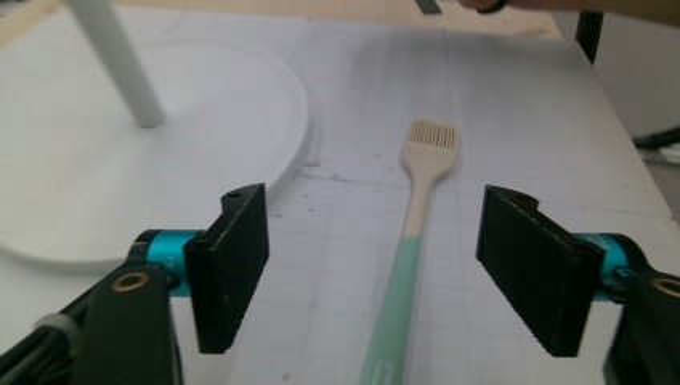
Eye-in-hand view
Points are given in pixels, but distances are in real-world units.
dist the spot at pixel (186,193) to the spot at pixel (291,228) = 6.0 cm
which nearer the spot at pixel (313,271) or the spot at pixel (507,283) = The spot at pixel (507,283)
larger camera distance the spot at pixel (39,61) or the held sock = No held sock in this image
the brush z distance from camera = 19.1 cm
